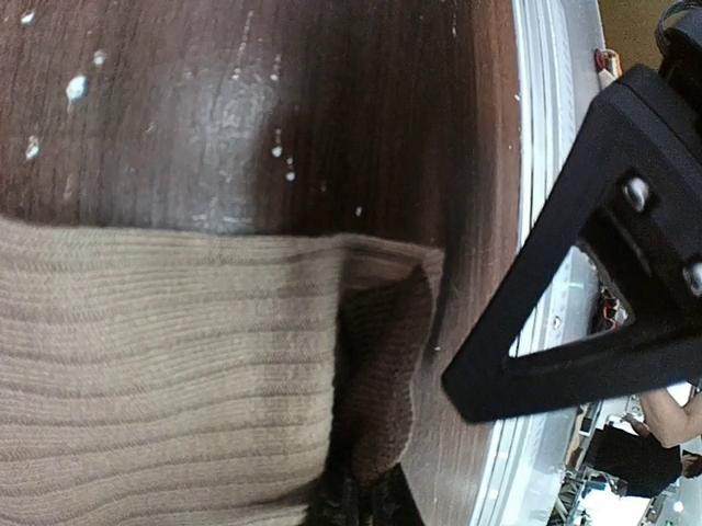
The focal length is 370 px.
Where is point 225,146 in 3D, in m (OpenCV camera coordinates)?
(-0.026, -0.024, 0.064)

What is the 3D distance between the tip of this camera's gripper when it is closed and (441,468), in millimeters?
76

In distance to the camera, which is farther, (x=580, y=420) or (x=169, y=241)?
(x=580, y=420)

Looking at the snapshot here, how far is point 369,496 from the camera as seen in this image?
7.4 centimetres

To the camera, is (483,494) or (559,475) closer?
(483,494)

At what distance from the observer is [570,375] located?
0.227ft

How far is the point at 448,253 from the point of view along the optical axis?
0.127 m

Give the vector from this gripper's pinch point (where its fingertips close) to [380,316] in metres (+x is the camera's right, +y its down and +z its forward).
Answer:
(0.004, -0.042, 0.002)

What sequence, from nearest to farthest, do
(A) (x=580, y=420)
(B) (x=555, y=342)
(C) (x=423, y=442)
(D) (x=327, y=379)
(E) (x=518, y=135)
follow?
1. (D) (x=327, y=379)
2. (C) (x=423, y=442)
3. (E) (x=518, y=135)
4. (B) (x=555, y=342)
5. (A) (x=580, y=420)

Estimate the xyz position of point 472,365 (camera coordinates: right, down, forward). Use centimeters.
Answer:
(2.6, 2.1, 8.2)

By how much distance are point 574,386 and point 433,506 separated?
123mm

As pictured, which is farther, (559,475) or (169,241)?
(559,475)

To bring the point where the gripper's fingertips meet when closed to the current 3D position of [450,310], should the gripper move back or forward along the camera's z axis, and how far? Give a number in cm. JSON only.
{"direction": "forward", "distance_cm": 4.0}

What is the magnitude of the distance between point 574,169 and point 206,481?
10.0 centimetres

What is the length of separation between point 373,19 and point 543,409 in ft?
0.360

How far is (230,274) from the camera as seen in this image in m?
0.067

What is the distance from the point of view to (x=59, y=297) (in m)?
0.044

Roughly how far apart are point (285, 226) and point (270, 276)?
0.038 ft

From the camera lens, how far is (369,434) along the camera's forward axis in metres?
0.085

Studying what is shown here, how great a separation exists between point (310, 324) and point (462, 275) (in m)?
0.076

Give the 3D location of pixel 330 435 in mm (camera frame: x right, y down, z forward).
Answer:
(-8, 42, 90)

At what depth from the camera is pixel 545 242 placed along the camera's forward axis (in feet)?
0.233

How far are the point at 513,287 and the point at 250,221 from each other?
2.25 inches

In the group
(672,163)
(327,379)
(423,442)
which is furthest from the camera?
(423,442)

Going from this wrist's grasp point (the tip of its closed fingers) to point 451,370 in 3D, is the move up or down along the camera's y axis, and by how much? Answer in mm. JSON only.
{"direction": "up", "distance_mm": 30}

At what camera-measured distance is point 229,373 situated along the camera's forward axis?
0.069 meters

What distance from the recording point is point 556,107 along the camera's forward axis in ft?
0.726
